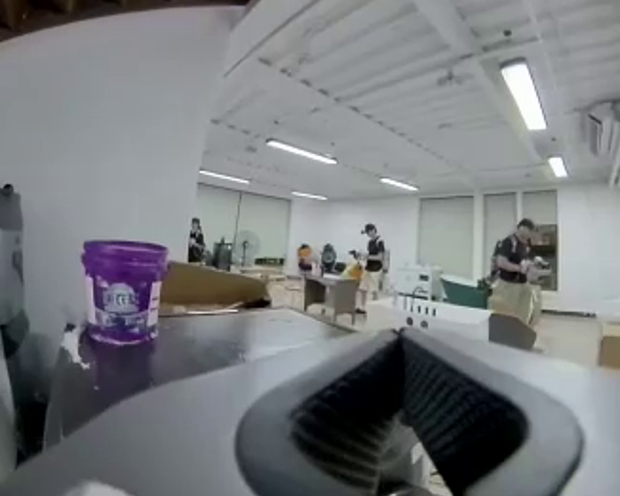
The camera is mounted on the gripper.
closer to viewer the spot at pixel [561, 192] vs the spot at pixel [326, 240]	the spot at pixel [561, 192]
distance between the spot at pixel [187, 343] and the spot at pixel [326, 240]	528cm
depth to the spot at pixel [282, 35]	159cm
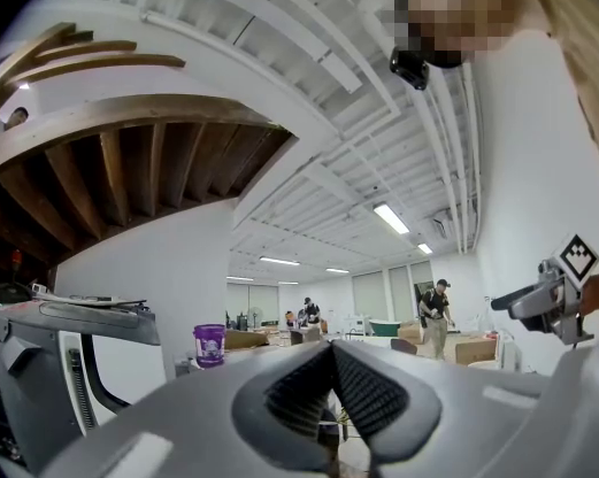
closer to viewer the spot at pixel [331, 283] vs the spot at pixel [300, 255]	the spot at pixel [300, 255]
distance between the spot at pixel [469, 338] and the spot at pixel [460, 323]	283cm
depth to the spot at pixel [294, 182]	218cm
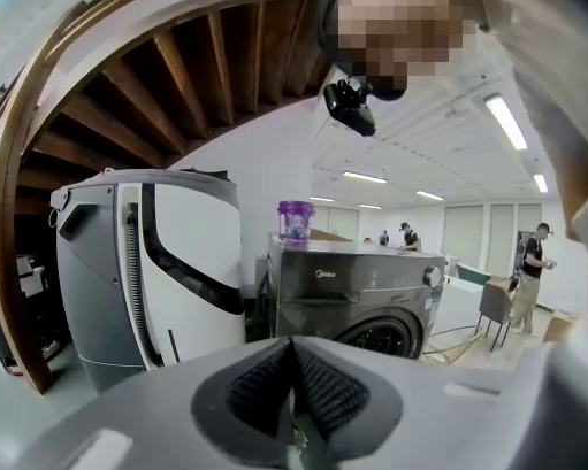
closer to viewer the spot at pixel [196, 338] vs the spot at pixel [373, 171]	the spot at pixel [196, 338]
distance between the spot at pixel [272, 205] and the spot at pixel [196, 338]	150cm
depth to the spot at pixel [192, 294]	43cm
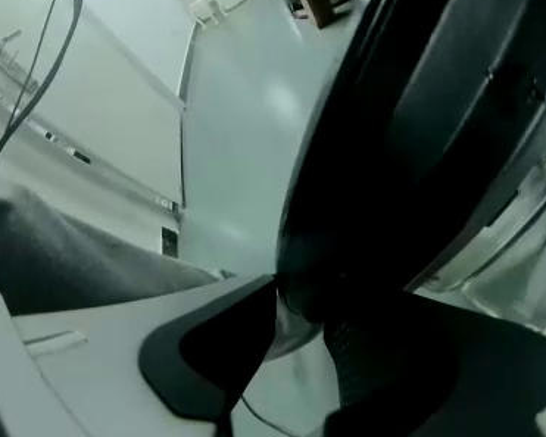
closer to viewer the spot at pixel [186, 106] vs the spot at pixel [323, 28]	the spot at pixel [323, 28]
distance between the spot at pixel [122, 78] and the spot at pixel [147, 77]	26cm
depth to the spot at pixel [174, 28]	188cm
